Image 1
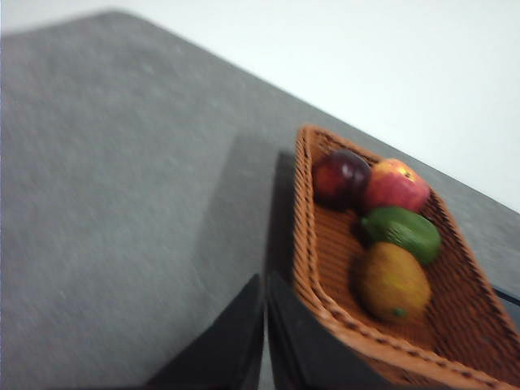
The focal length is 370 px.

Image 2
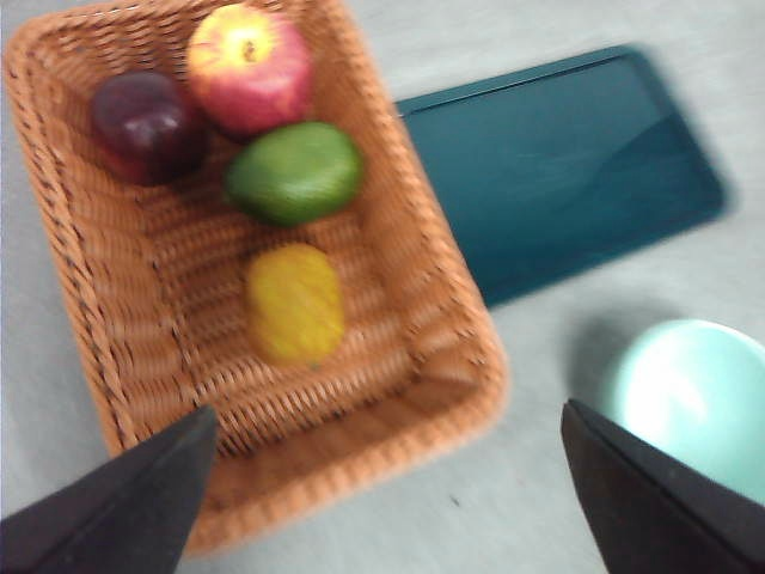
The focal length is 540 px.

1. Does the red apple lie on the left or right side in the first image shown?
right
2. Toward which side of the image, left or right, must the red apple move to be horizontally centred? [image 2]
right
